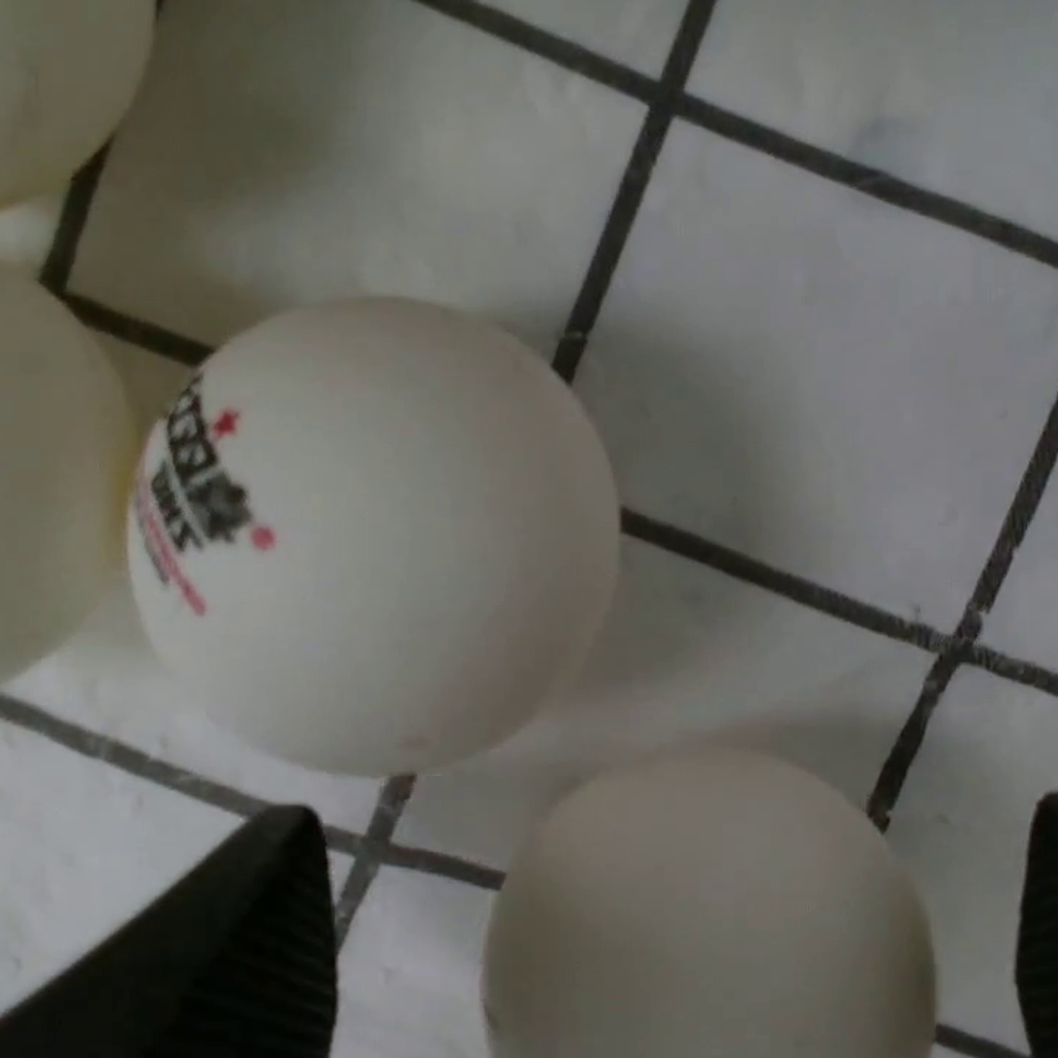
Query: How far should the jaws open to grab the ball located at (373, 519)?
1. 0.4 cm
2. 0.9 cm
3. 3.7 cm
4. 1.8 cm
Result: 3.
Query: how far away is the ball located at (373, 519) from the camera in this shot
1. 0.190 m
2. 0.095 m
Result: 2.
